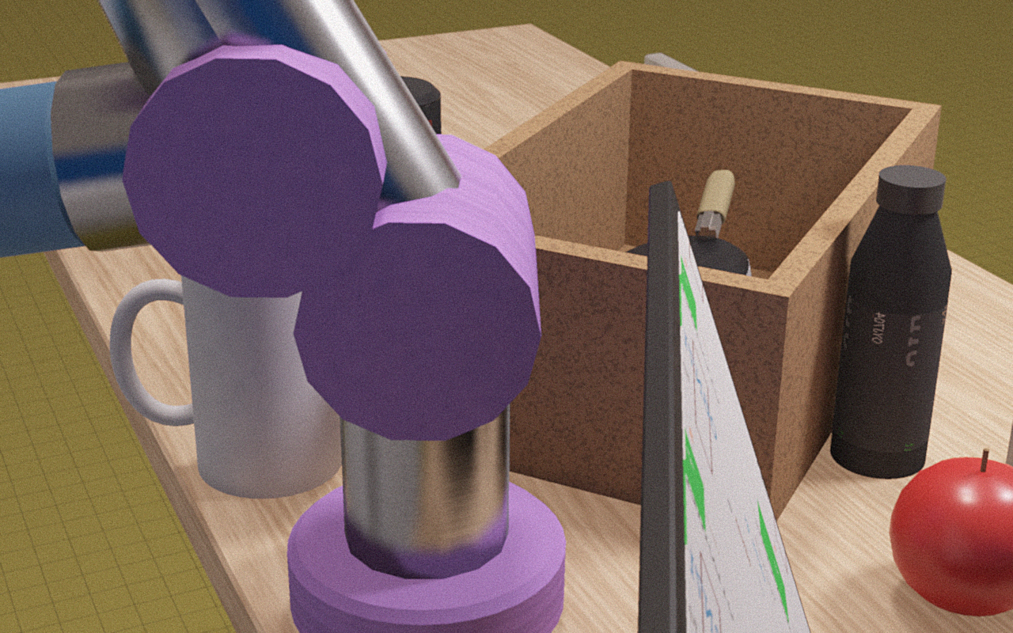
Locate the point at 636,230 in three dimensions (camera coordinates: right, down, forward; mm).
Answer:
(84, -55, 1010)

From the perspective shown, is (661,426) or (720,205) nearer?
(661,426)

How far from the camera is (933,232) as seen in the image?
2.350 ft

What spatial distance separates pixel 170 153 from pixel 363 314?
3.42 inches

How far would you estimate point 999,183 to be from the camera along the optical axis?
325.1 centimetres

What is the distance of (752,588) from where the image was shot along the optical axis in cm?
44.8

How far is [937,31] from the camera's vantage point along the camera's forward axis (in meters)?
4.352

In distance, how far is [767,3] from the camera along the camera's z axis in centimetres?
462.3

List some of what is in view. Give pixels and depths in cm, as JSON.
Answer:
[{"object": "plug", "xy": [714, 204], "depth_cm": 87.7}, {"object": "bottle", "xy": [893, 329], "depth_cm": 72.6}]

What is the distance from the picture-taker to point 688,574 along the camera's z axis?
0.337 meters

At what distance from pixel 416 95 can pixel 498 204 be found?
0.981ft

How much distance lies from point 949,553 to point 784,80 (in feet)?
11.126

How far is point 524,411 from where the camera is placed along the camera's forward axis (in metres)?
0.745

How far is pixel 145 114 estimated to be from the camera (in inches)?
20.53

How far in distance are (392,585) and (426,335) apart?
11.5 centimetres

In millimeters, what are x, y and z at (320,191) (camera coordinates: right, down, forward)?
(-63, -42, 534)

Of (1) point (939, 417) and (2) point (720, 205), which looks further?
(2) point (720, 205)

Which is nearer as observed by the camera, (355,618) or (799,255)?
(355,618)
